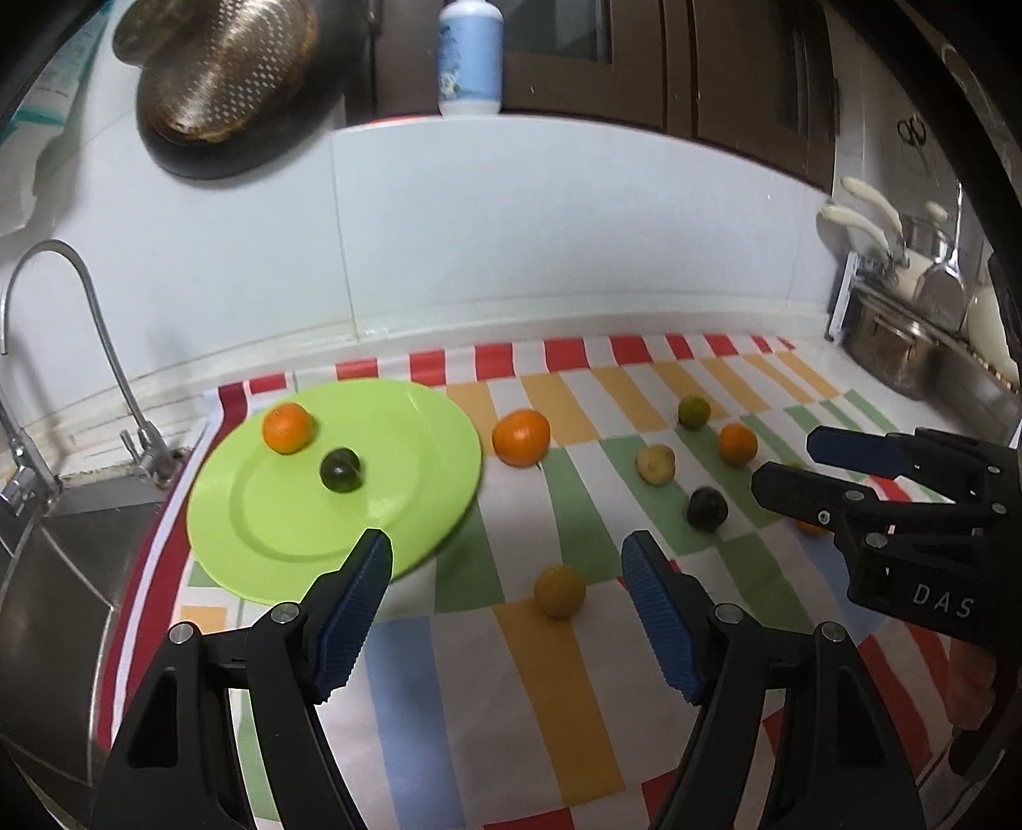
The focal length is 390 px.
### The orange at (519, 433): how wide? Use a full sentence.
Width-wise, the orange at (519, 433) comes in at 3.8 centimeters.

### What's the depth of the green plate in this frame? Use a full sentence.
The green plate has a depth from the camera of 21.6 centimeters.

